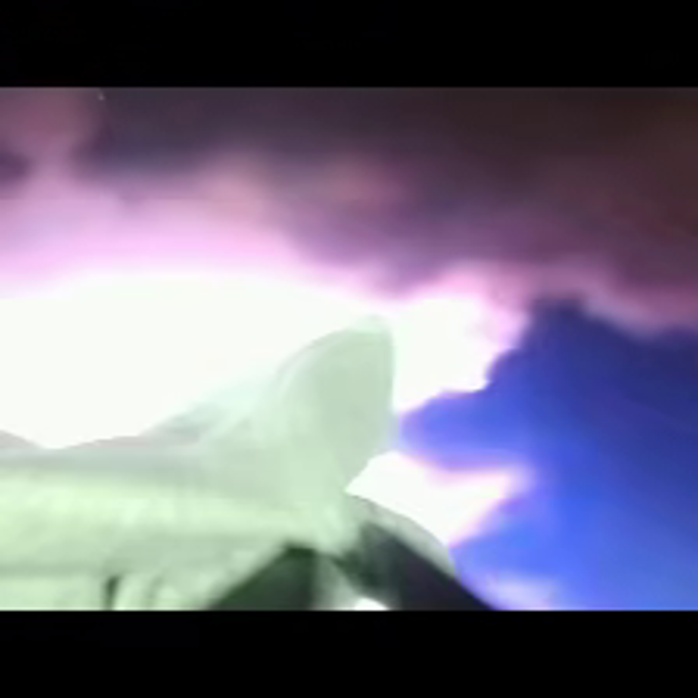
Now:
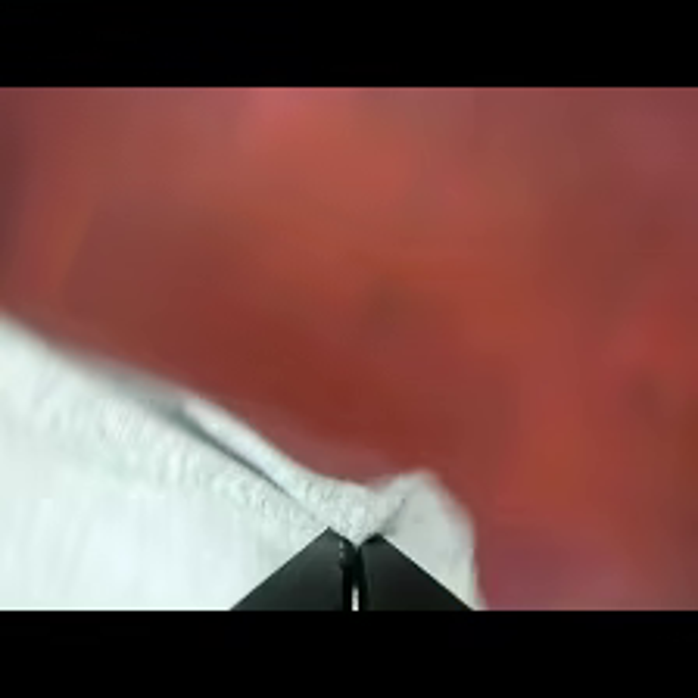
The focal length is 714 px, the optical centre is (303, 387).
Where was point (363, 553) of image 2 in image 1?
on the gripper
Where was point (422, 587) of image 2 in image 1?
on the gripper
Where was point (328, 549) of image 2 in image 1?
on the gripper
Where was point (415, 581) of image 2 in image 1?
on the gripper
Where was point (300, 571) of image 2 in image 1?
on the gripper
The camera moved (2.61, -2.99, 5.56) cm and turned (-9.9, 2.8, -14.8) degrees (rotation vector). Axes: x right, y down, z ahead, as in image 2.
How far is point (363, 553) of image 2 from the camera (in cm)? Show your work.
Same point in image 1: it moves with the camera, so can't triangulate
Estimated depth ≈ 17.3 cm
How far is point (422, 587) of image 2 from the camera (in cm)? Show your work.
Same point in image 1: it moves with the camera, so can't triangulate
Estimated depth ≈ 14.7 cm
